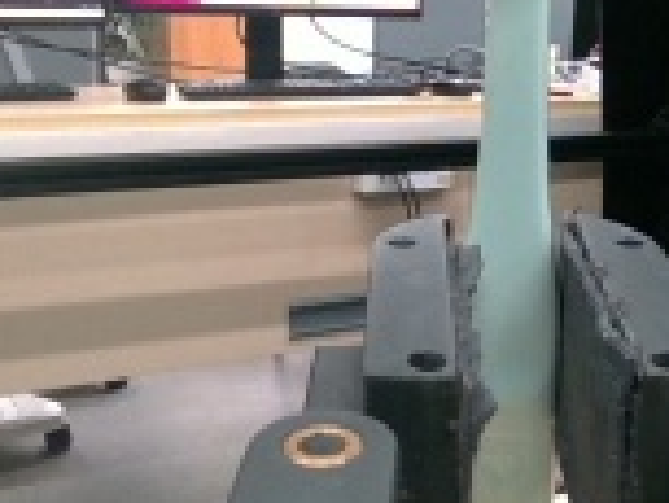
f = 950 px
closest to cam between the spot at (159,28) and the toothbrush at (513,264)?
the toothbrush at (513,264)
closest to cam between the spot at (233,199) and the spot at (522,478)?
the spot at (522,478)
closest to cam between the spot at (522,50) and the spot at (67,391)?
the spot at (522,50)
If I drew a straight line from the spot at (233,199) to the toothbrush at (513,264), how long would it be?
56.7 inches
Find the distance between the spot at (627,299) and the camera.
3.4 inches
What depth would a depth sensor at the camera report for the spot at (303,474)?
2.7 inches
